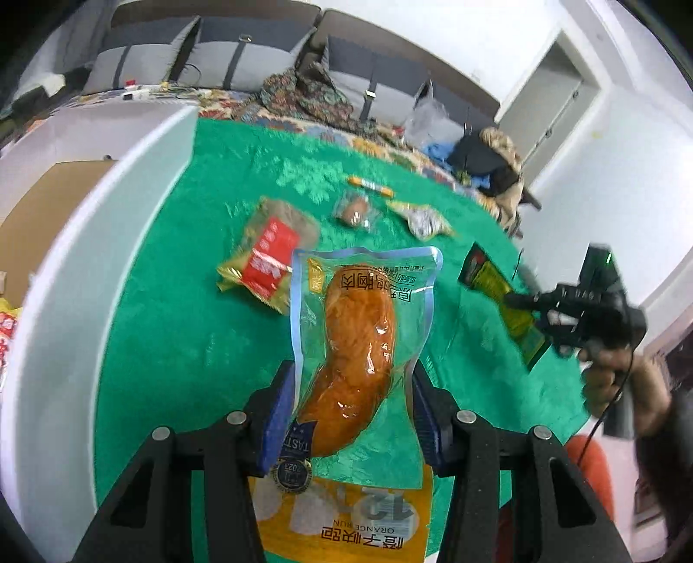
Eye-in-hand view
nearer of the surface at (x=135, y=387) and the surface at (x=160, y=314): the surface at (x=135, y=387)
nearer of the surface at (x=325, y=263) and the surface at (x=179, y=164): the surface at (x=325, y=263)
nearer of the surface at (x=512, y=347) and the surface at (x=253, y=257): the surface at (x=253, y=257)
